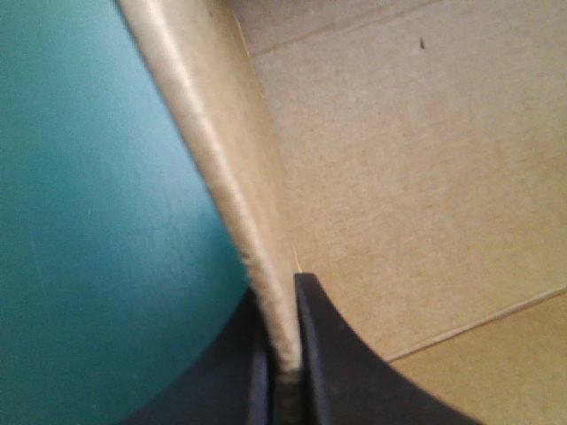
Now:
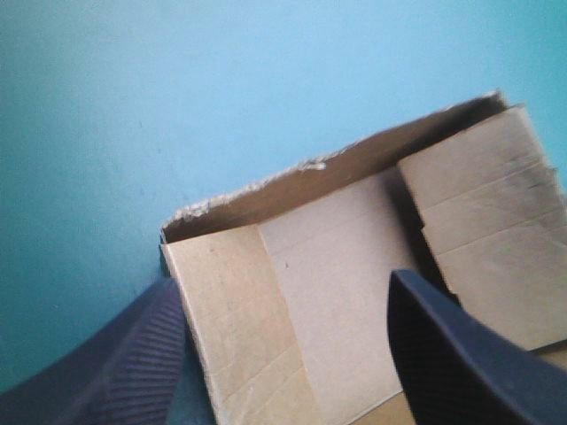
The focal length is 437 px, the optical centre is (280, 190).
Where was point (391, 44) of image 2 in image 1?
out of view
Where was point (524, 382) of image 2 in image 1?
on the gripper
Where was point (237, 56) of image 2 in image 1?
out of view
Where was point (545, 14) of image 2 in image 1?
out of view
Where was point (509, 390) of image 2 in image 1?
on the gripper
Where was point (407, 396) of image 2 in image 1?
on the gripper
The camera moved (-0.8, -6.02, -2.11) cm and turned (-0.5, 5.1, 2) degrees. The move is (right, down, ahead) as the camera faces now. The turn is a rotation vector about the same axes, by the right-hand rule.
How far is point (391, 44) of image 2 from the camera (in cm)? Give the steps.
Same point in image 1: out of view, so can't triangulate
Depth ~ 43.0 cm
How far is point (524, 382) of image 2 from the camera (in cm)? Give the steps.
Same point in image 1: it moves with the camera, so can't triangulate
Depth ~ 6.7 cm
